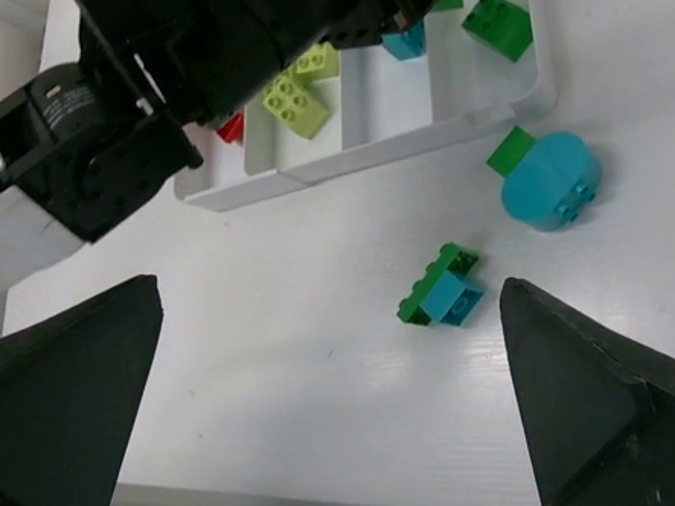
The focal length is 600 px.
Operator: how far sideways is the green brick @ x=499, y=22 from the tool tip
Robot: Something like 10.9cm right.
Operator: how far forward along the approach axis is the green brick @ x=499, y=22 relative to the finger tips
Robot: 29.9cm.
